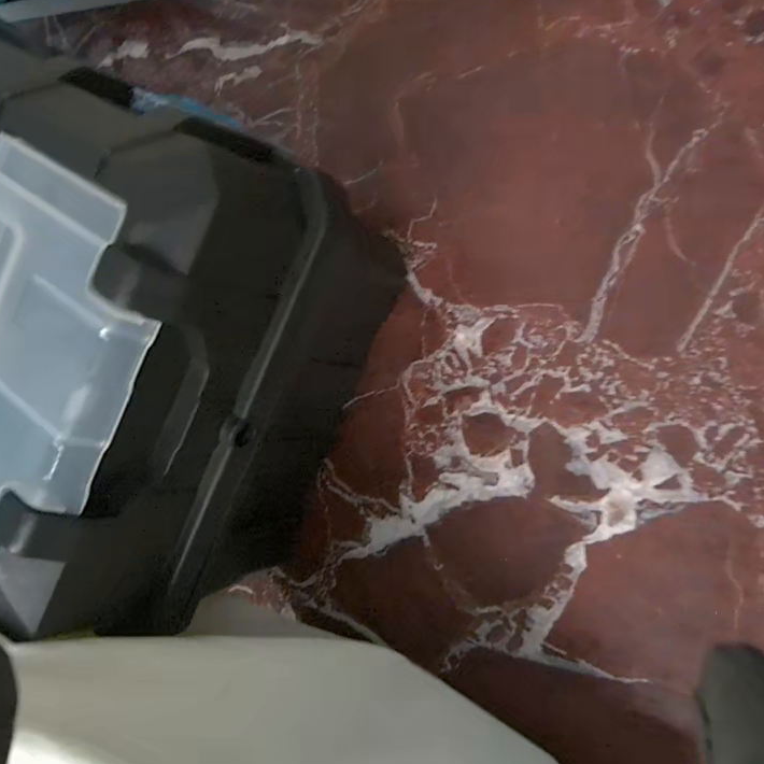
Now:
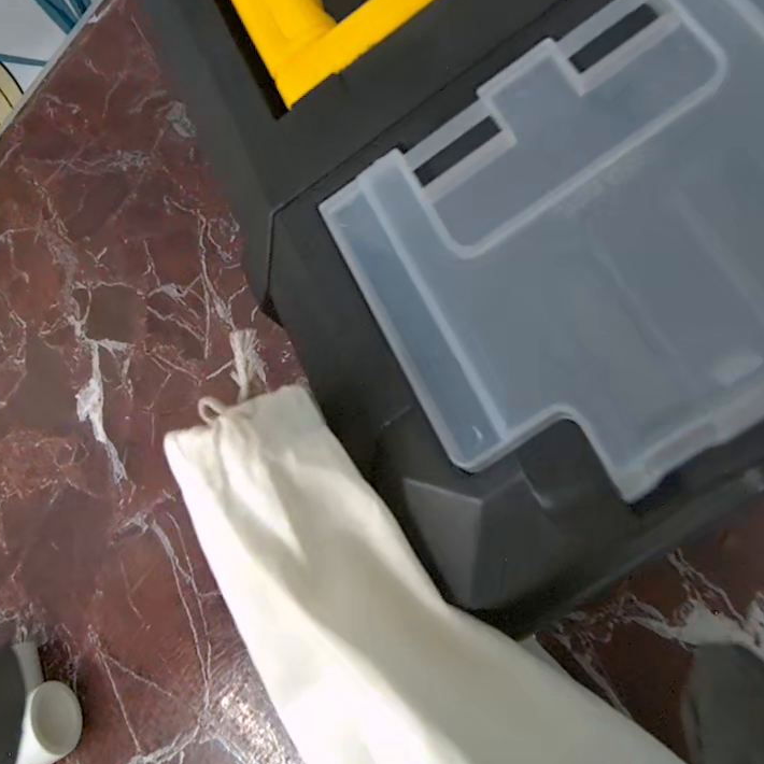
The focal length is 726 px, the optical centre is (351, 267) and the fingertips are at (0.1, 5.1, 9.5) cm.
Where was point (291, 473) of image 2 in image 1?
out of view
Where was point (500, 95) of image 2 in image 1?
out of view
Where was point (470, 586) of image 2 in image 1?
[33, 623]
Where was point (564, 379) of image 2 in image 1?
[2, 467]
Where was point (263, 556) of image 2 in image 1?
out of view
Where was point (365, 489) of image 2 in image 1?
out of view
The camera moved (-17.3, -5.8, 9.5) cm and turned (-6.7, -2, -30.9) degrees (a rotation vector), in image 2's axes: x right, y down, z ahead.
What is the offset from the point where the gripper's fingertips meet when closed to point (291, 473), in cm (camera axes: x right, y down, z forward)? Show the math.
Same point in image 1: out of view, so can't triangulate
Depth by eye ≈ 16.2 cm
Right of the camera ≈ -1.3 cm
Down from the camera ≈ 4.3 cm
Offset = (right, down, depth) − fingertips = (-1.3, 4.3, 16.2) − (0.1, 5.1, 9.5) = (-1.4, -0.8, 6.7) cm
If I closed now, would that point be between the fingertips? no
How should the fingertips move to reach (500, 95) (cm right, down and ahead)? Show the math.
Same point in image 1: out of view, so can't triangulate
Depth by eye ≈ 19.6 cm
Right of the camera ≈ 4.0 cm
Down from the camera ≈ -4.3 cm
Offset = (right, down, depth) − fingertips = (4.0, -4.3, 19.6) − (0.1, 5.1, 9.5) = (3.9, -9.4, 10.1) cm
If I closed now, would that point be between the fingertips? no
